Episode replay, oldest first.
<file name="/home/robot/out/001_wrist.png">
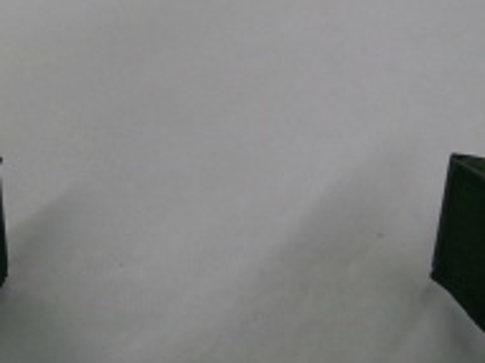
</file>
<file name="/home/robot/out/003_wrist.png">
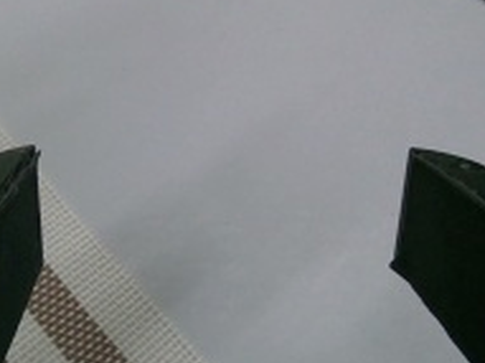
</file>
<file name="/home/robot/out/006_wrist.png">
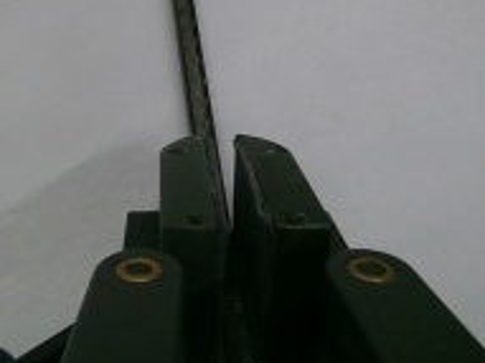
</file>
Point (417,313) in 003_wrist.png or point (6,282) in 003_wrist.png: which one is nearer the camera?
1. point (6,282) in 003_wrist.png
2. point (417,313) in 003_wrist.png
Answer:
1
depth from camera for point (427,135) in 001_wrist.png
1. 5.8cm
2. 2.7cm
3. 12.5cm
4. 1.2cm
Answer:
3
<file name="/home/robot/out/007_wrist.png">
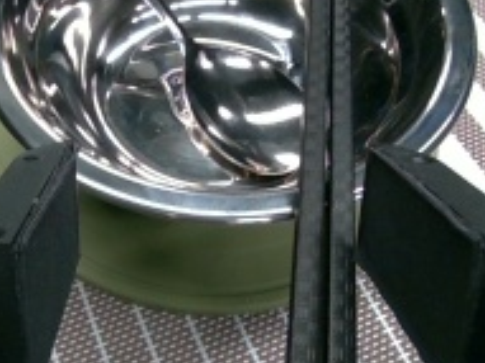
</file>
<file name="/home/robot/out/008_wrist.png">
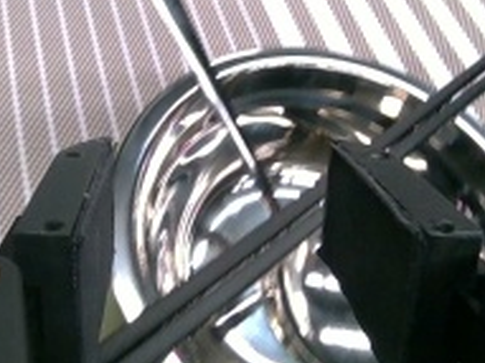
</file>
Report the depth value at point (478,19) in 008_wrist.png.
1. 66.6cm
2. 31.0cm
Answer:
2
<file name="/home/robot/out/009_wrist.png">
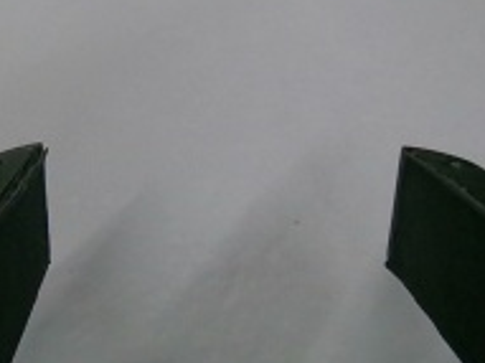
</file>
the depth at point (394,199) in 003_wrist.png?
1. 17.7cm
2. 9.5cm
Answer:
1
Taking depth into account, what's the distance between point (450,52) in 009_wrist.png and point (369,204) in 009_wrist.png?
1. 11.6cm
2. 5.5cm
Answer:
2
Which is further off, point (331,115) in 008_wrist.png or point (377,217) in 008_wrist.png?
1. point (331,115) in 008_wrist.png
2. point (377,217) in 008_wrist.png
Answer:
1
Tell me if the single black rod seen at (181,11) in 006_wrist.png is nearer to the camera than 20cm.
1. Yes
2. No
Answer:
1
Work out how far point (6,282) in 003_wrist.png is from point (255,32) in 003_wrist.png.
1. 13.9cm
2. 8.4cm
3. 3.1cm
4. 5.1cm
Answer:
1
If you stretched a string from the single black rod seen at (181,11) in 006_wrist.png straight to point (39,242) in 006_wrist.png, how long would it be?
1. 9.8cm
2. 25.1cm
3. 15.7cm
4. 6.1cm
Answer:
4
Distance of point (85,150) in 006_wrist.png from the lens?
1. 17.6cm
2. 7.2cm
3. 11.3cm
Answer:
3
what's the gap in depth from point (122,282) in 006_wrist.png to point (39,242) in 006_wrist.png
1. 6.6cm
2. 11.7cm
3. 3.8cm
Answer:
3
